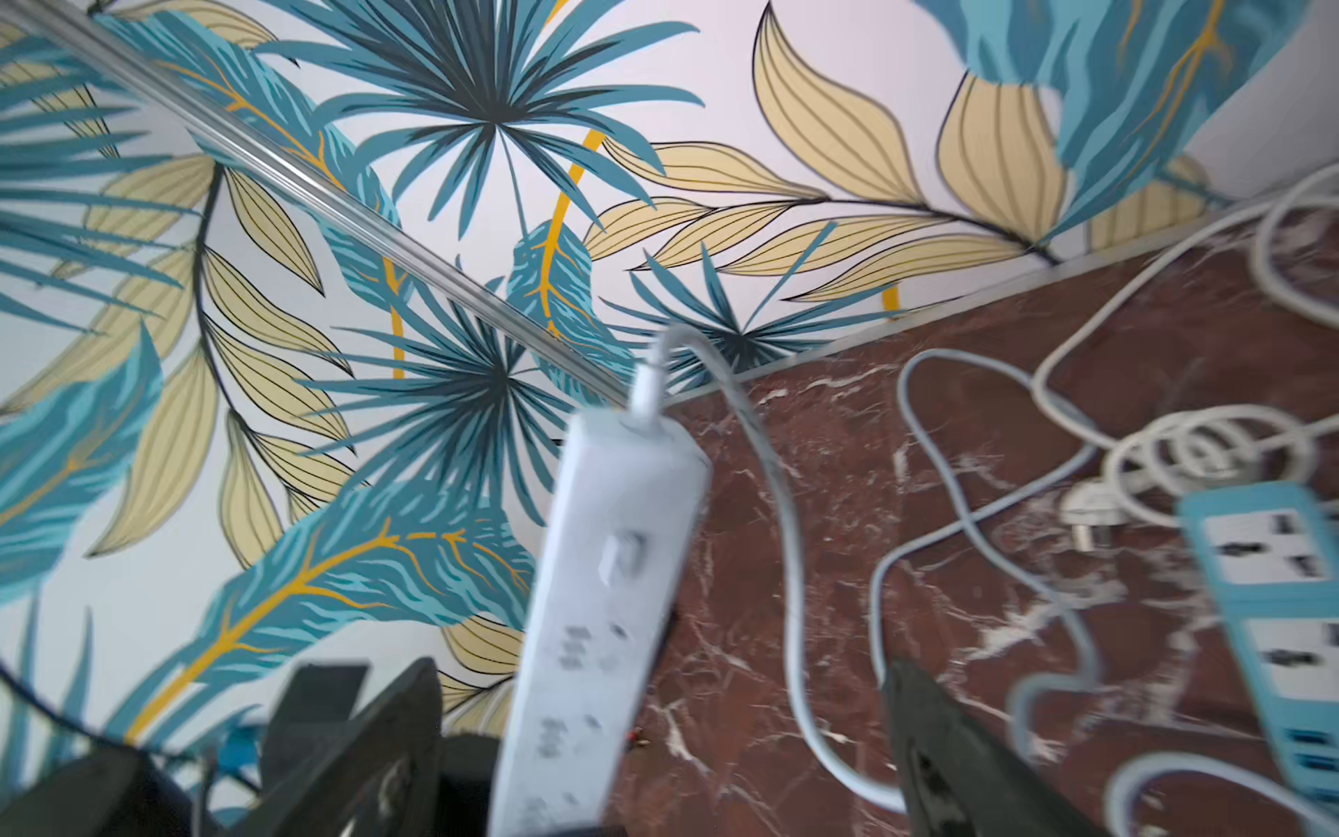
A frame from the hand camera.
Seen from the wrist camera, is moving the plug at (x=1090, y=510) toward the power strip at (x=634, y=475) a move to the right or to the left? left
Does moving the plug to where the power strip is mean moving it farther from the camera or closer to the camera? closer
